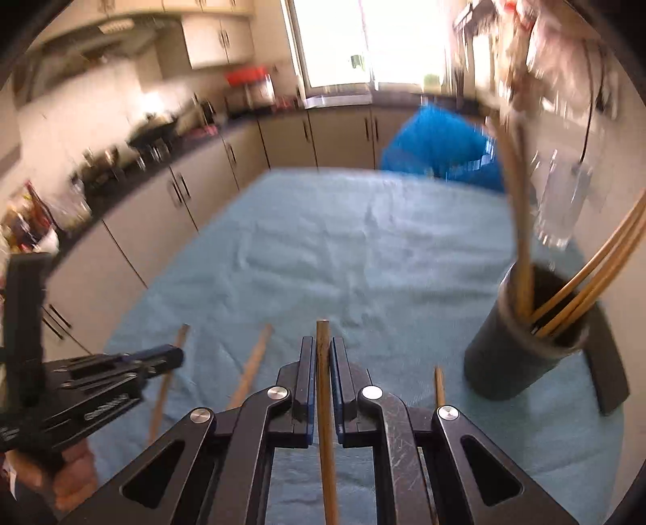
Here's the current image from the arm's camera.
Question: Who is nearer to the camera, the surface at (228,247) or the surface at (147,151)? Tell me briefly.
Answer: It's the surface at (228,247).

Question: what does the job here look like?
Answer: it looks like wooden sticks are being picked up off the table, maybe to go in the dark cup.

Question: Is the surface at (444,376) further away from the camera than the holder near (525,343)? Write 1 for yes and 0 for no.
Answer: 1

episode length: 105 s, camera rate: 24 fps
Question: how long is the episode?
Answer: 105 s

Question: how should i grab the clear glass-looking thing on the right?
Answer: gently, without squeezing too hard

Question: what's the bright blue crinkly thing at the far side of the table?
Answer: it looks like a plastic bag.

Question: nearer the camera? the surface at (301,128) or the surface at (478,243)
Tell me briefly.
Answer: The surface at (478,243), it seems.

